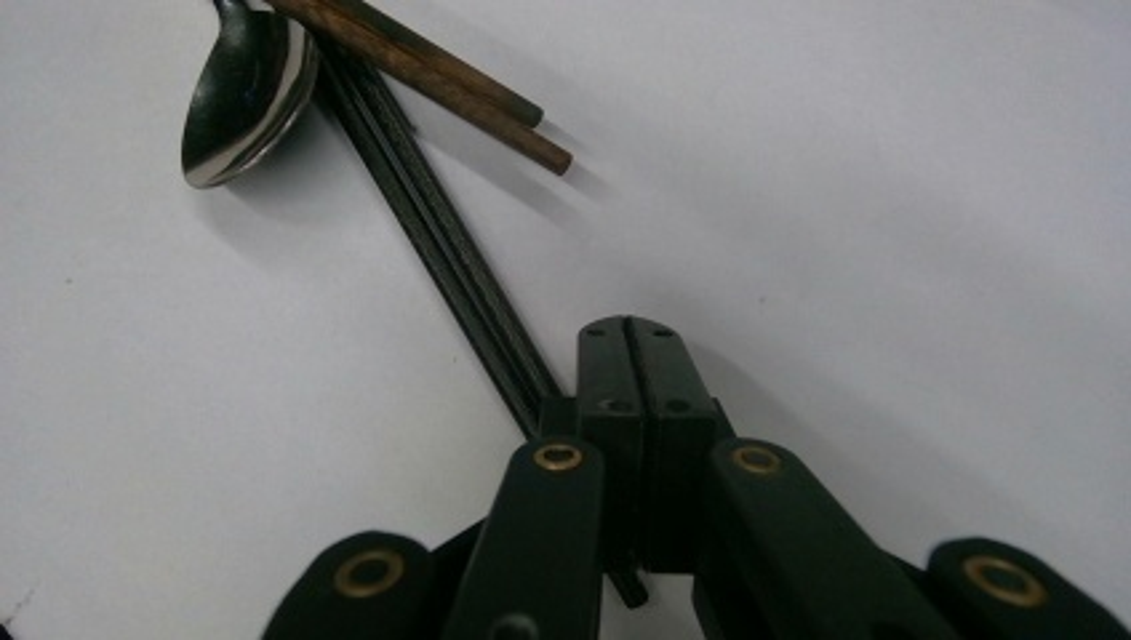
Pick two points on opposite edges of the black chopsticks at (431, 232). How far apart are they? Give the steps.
Real size ≈ 1.1 cm
Edge pixels: (414, 244), (459, 216)
Apparent size = √((459 - 414)² + (244 - 216)²) = 53 px
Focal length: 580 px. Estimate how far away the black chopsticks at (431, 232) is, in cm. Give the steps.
Distance from the camera = focal length · real size / apparent size = 580 · 1.1 / 53 = 12.0 cm
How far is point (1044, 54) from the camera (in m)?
0.125
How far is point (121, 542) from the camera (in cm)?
10.5
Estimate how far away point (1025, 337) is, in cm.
11.1
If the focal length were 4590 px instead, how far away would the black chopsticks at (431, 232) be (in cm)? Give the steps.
Distance from the camera = focal length · real size / apparent size = 4590 · 1.1 / 53 = 95.3 cm
